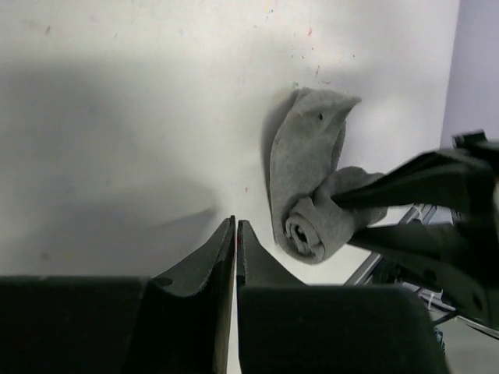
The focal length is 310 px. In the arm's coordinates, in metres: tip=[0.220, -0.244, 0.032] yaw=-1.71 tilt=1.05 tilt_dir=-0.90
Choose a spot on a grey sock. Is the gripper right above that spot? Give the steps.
Grey sock: pixel (313, 227)
Where the gripper would land: (205, 216)
Offset right in the image ≈ 0.064 m
Offset up in the image ≈ -0.015 m
Image right, in the arm's axes = (cos(yaw), sin(yaw)) = (cos(-1.71), sin(-1.71)) = (-0.139, -0.990)
Image up, in the arm's axes = (-sin(yaw), cos(yaw)) = (0.990, -0.139)
Move = offset right * image right + offset up * image up = 0.064 * (-0.139, -0.990) + (-0.015) * (0.990, -0.139) = (-0.024, -0.061) m
Goal = tip + move = (0.220, -0.244) + (-0.024, -0.061) = (0.196, -0.305) m
Distance to move = sqrt((-0.024)^2 + (-0.061)^2) = 0.066 m
Lined up (within 0.02 m)? 0.066 >= 0.02, so no
